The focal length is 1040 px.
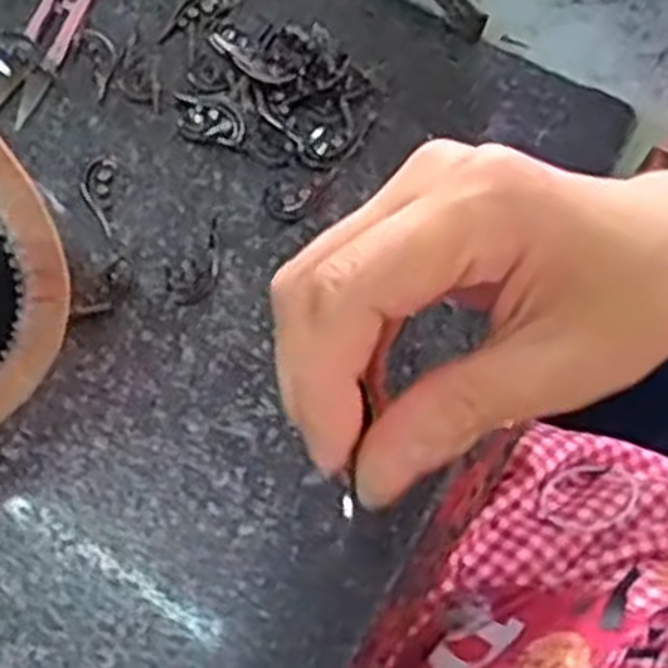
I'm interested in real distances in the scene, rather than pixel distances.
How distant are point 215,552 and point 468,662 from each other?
0.478 ft

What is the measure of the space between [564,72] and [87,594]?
31.7cm

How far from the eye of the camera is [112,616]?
403mm

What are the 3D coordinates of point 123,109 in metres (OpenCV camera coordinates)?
(-0.097, -0.103, 0.469)

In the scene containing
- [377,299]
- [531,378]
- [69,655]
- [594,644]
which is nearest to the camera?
[377,299]

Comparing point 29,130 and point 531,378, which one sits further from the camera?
point 29,130

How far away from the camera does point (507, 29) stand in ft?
1.626

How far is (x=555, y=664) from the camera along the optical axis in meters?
0.451

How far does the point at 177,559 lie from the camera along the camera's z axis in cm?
41.1

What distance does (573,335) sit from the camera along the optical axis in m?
0.245

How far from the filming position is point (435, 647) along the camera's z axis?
19.57 inches

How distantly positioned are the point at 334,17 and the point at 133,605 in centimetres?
28.0

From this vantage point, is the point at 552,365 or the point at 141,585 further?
the point at 141,585

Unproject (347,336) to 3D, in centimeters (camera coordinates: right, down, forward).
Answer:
(0.3, 0.1, 22.4)

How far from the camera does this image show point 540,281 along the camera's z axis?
236mm

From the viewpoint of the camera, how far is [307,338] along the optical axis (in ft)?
0.740

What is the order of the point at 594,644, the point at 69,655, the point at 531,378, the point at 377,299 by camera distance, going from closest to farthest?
the point at 377,299 → the point at 531,378 → the point at 69,655 → the point at 594,644

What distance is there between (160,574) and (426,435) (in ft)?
0.672

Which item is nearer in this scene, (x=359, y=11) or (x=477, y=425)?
(x=477, y=425)

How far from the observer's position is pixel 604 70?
49.8cm

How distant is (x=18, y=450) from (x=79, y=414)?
1.12 inches

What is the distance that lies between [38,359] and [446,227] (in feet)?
0.614

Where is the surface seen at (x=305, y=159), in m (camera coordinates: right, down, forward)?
(-0.013, -0.079, 0.466)
